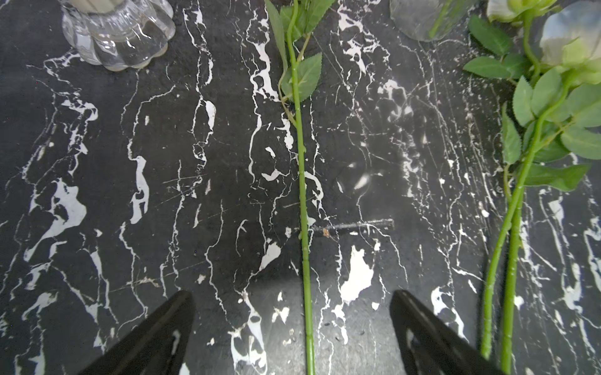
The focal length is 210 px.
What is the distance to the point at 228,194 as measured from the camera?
0.581 ft

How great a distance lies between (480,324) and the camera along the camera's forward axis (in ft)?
0.580

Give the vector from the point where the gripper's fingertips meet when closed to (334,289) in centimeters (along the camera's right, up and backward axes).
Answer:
(3.2, -3.1, -7.5)

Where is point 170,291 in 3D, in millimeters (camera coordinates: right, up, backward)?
(-93, -77, -158)

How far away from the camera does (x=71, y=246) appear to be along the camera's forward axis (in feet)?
0.515

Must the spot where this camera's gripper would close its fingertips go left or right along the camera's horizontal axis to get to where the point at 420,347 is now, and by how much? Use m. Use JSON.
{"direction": "right", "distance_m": 0.049}

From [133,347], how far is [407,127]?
23.8 centimetres

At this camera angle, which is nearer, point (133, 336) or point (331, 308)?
point (133, 336)

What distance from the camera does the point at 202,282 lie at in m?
0.161

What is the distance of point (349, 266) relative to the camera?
176mm

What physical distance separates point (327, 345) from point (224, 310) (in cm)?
8.3

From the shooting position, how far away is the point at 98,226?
0.162 metres

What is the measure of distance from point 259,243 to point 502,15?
35.7 cm

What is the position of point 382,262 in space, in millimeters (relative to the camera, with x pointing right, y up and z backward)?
(75, -63, -179)

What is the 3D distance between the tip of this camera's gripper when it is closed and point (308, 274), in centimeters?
7.4

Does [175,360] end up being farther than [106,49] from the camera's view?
No

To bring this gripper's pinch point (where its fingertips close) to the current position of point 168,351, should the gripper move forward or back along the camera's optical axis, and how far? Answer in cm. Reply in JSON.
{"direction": "back", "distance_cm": 1.9}

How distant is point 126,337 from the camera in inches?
2.57

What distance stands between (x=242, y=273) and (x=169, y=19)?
8.95 inches

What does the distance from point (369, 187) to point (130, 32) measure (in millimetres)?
244

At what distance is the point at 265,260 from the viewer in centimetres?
17.0

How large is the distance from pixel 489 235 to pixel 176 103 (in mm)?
308

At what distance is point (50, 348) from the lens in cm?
14.3

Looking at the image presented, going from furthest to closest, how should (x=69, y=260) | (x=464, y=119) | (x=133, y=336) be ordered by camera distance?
(x=464, y=119) → (x=69, y=260) → (x=133, y=336)

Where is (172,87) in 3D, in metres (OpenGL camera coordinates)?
(-0.110, 0.082, -0.191)

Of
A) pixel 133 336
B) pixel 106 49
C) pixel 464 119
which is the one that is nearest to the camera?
pixel 133 336

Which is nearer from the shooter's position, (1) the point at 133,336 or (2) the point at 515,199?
(1) the point at 133,336
